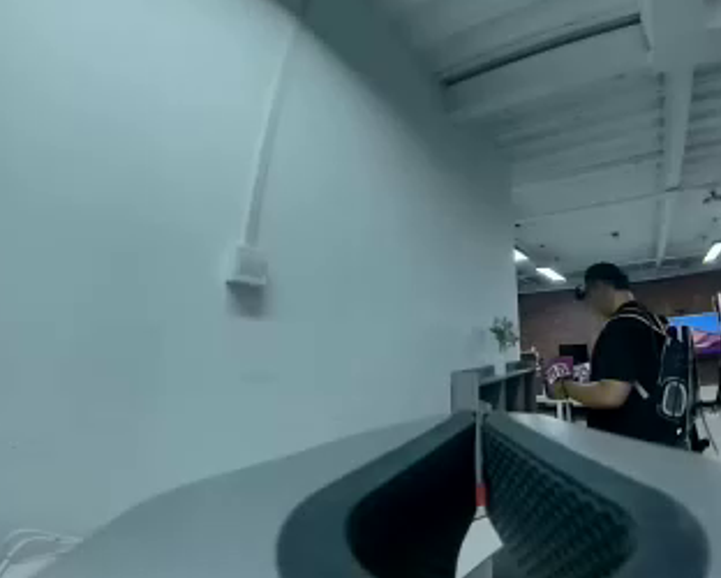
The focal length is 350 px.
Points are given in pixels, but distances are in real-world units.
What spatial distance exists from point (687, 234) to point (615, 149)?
212.6cm

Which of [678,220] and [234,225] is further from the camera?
[678,220]

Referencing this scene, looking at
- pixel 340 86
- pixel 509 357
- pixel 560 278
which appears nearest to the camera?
pixel 340 86

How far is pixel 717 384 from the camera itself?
3.22 metres

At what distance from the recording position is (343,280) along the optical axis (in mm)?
1126

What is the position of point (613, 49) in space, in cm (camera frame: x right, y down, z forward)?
(115.0, -115.8, 113.6)

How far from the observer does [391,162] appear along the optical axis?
1.33 meters

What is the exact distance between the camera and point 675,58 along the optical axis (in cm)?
90.2

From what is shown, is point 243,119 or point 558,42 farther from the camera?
point 558,42

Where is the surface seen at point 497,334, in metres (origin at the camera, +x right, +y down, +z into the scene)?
(0.697, 0.248, 1.712)

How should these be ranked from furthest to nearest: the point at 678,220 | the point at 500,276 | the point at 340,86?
the point at 678,220 > the point at 500,276 > the point at 340,86

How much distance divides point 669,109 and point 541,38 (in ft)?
3.07

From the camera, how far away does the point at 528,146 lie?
7.240ft

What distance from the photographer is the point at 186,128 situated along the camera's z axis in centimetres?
78.3

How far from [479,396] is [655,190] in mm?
2691

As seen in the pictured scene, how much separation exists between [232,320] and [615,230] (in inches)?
154.14

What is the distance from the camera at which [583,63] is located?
1.25 meters

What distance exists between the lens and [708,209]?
7.523ft

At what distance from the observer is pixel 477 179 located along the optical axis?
1.92 meters

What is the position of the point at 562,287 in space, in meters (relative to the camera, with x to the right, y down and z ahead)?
(2.470, 0.033, 3.835)

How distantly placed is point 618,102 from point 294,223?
6.793 ft

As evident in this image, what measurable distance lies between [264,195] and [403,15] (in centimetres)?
116.0

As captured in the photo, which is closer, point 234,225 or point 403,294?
point 234,225
